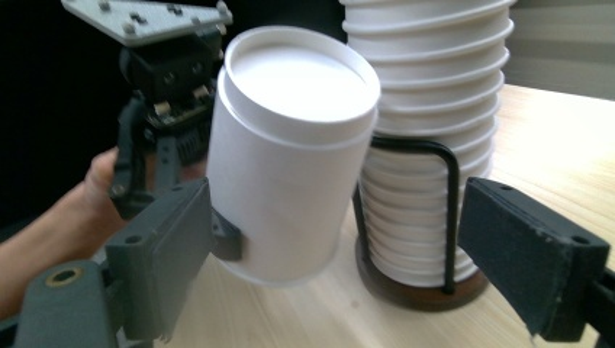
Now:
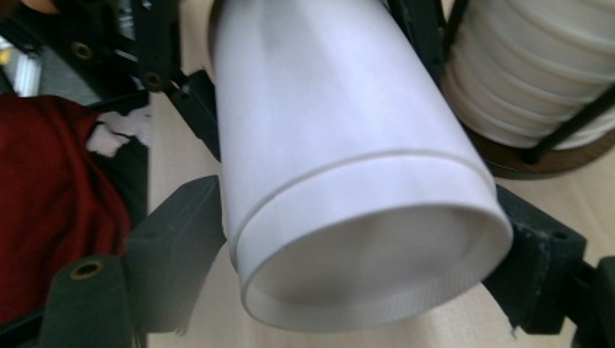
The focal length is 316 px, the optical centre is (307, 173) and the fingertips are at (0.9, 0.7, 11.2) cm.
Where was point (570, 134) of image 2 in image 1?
[453, 268]
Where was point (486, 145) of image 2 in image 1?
[414, 290]
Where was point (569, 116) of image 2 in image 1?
[445, 255]
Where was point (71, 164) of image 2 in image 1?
out of view
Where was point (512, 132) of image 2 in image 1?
[425, 275]
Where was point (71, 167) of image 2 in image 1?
out of view
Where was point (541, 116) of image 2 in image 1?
[432, 259]
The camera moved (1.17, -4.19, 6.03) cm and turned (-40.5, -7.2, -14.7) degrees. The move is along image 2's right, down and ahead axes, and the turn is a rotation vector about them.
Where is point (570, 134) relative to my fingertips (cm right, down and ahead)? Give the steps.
Same point in image 1: (453, 268)
Lens distortion: small
With the camera's turn undone = (453, 268) rotated by (40.5, 7.2, 14.7) degrees = (505, 79)
Shift in x = 505 − 570 = -65 px
Pixels from centre = 505 − 307 = 198 px
Depth = (focal length × move right − pixels from centre × move ahead) / shift = (316 × 1.17 − 198 × 6.03) / (-65) = (369.72 − 1193.94) / (-65) = -824.22 / (-65) = 12.7 cm
Right of the camera = (x − centre x) × depth / focal length = (570 − 307) × 12.7 / 316 = 10.6 cm
Down from the camera = (y − centre y) × depth / focal length = (134 − 173) × 12.7 / 316 = -1.6 cm
Offset = (right, down, depth) − fingertips = (10.6, -1.6, 12.7) − (0.9, 0.7, 11.2) = (9.7, -2.3, 1.5) cm
Between the fingers? no
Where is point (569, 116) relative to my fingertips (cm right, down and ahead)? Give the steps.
Same point in image 1: (445, 255)
Lens distortion: small
With the camera's turn undone = (445, 255) rotated by (40.5, 7.2, 14.7) degrees = (505, 64)
Shift in x = 505 − 569 = -64 px
Pixels from centre = 505 − 307 = 198 px
Depth = (focal length × move right − pixels from centre × move ahead) / shift = (316 × 1.17 − 198 × 6.03) / (-64) = (369.72 − 1193.94) / (-64) = -824.22 / (-64) = 12.9 cm
Right of the camera = (x − centre x) × depth / focal length = (569 − 307) × 12.9 / 316 = 10.7 cm
Down from the camera = (y − centre y) × depth / focal length = (116 − 173) × 12.9 / 316 = -2.3 cm
Offset = (right, down, depth) − fingertips = (10.7, -2.3, 12.9) − (0.9, 0.7, 11.2) = (9.8, -3.0, 1.7) cm
Between the fingers? no
